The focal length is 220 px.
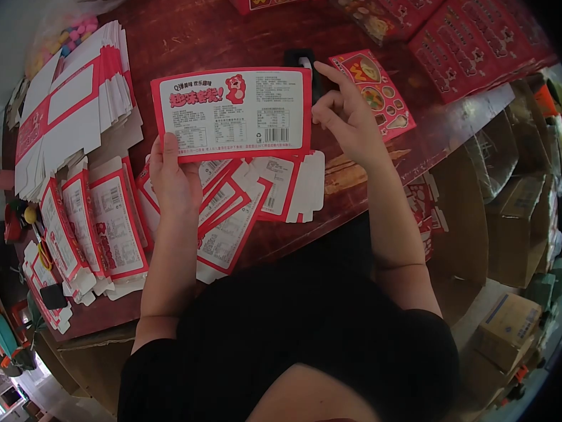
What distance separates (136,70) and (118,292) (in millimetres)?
566

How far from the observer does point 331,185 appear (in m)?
0.432

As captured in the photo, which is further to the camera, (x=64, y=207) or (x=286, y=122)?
(x=64, y=207)

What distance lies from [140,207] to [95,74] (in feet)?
1.093

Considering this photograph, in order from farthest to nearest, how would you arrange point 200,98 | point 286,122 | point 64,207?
point 64,207, point 286,122, point 200,98

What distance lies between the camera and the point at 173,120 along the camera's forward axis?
0.244 metres

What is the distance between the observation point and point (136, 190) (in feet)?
1.248

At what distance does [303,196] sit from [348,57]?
0.319 metres

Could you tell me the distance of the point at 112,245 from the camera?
1.087 feet

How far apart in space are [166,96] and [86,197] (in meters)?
0.258

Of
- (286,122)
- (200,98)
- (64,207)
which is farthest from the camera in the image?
(64,207)

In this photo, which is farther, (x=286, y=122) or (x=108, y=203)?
(x=108, y=203)

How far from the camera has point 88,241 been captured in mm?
292

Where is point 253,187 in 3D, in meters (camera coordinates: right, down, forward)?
(-0.053, -0.044, 0.415)

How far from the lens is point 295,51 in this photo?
34.1 centimetres

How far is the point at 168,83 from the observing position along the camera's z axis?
21.7cm

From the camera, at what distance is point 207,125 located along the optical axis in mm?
258

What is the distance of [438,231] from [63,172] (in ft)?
4.814

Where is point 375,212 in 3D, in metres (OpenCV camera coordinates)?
(0.147, 0.003, 0.318)

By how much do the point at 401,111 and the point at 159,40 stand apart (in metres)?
0.621

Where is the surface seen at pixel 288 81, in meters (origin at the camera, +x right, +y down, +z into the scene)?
(0.014, -0.164, 0.245)

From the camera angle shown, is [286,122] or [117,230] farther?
[117,230]

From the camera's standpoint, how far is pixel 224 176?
0.406 meters
